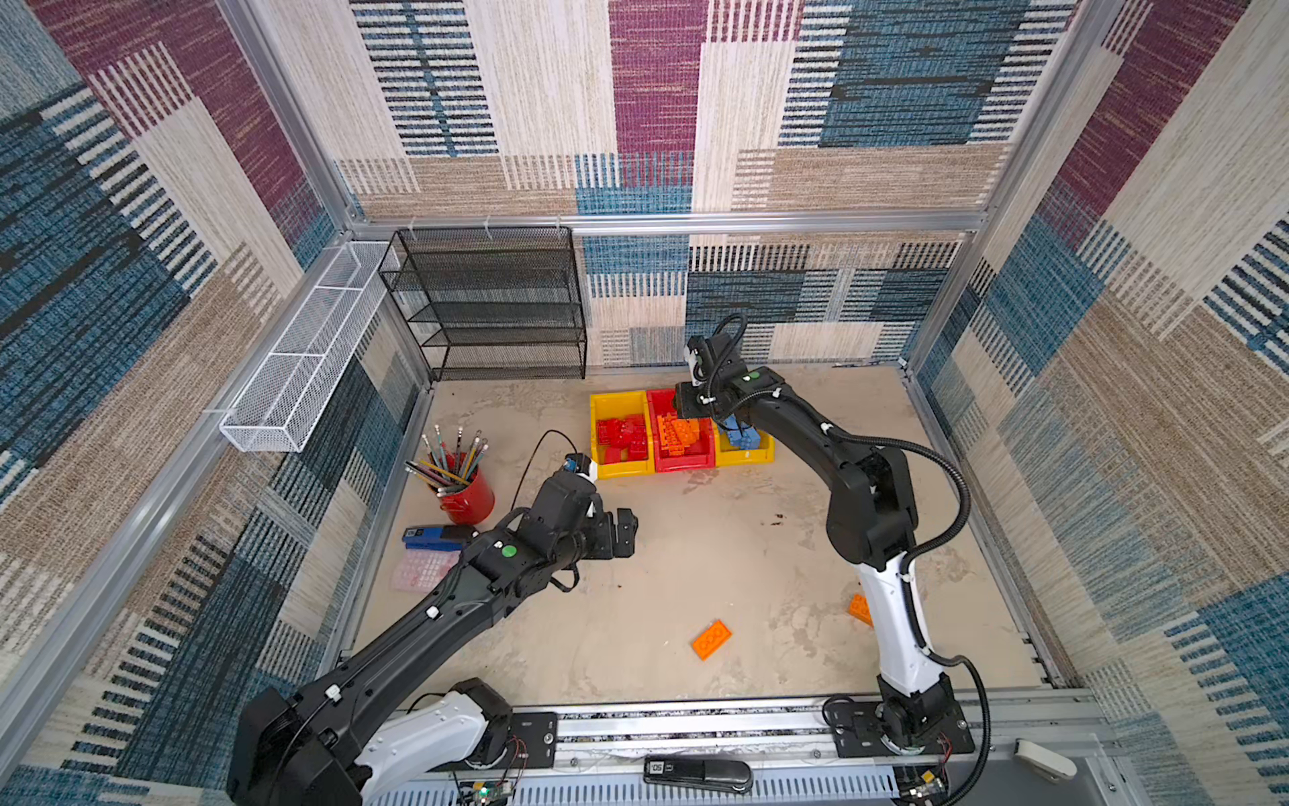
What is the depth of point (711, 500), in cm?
102.4
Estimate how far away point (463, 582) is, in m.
0.517
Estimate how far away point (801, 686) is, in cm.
79.8
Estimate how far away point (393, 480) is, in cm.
110.1
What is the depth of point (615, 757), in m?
0.734
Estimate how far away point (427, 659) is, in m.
0.461
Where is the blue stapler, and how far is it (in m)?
(424, 538), 0.924 m
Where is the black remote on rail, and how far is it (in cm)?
(696, 773), 67.7 cm
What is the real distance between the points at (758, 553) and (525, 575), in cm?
52.4
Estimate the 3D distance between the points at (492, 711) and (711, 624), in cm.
36.9
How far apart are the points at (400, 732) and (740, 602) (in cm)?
54.0
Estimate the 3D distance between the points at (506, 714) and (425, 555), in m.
0.361
